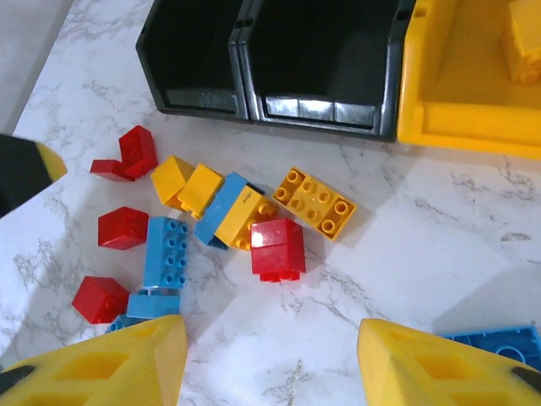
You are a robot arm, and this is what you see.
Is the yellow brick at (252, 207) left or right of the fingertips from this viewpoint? left
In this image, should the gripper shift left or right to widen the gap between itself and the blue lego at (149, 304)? right
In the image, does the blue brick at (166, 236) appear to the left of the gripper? yes
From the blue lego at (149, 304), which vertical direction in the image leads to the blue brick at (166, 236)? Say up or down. up
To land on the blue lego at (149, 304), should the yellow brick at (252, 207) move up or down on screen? down
